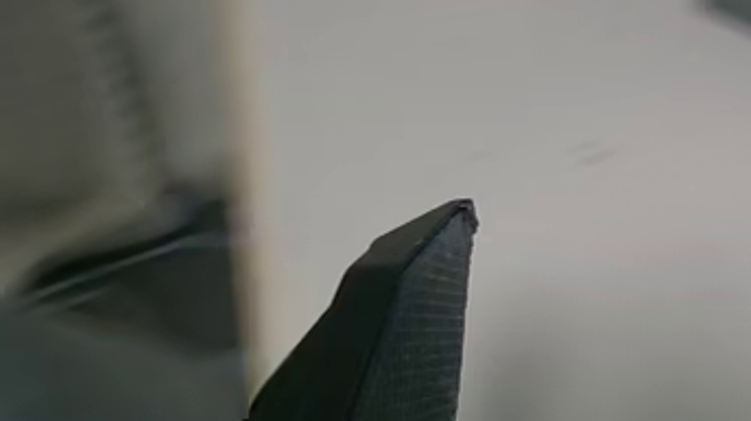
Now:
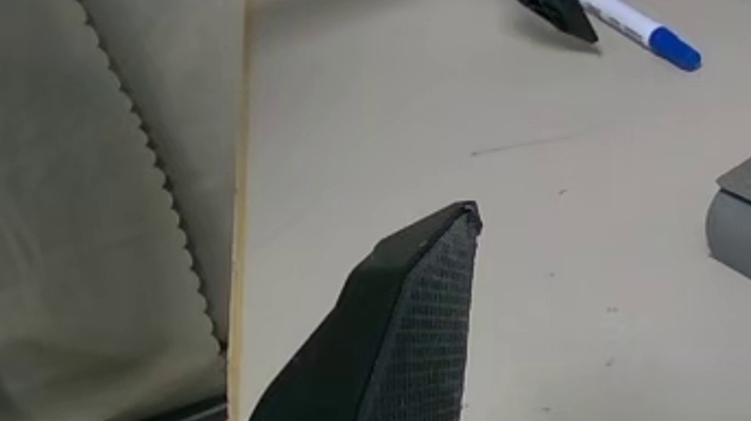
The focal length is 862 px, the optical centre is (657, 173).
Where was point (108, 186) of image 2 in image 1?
[44, 9]
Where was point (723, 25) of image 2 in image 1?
out of view
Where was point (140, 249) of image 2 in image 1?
[81, 79]
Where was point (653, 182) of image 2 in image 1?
out of view
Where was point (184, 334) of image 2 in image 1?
[127, 171]
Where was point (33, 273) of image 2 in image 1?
out of view
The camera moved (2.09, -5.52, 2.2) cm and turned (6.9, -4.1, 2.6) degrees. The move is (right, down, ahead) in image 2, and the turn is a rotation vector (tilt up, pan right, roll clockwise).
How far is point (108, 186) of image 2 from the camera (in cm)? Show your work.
Match in image 1: (44, 9)
Lens distortion: too large to triangulate
Depth by eye ≈ 106.9 cm
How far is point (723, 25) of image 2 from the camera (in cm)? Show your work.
Match in image 1: out of view, so can't triangulate
Depth by eye ≈ 46.5 cm
